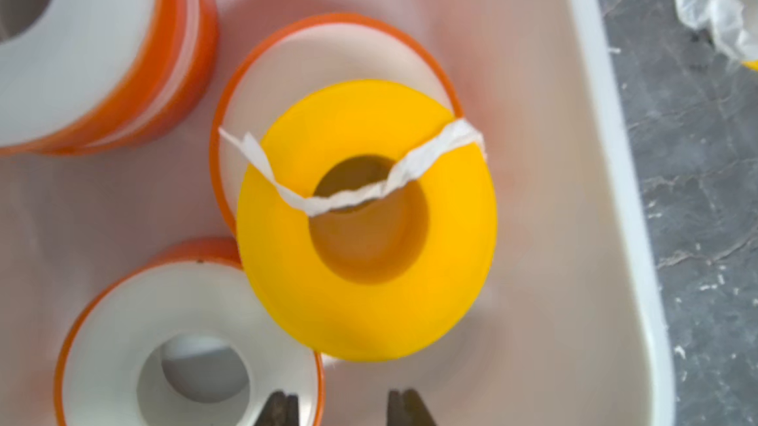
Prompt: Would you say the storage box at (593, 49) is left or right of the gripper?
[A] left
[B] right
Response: B

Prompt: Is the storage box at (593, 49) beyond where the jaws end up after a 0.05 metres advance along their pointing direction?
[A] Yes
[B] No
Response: B

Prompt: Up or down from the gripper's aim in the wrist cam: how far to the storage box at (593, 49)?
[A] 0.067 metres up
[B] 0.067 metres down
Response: A

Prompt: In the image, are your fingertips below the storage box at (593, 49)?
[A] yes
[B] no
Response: A

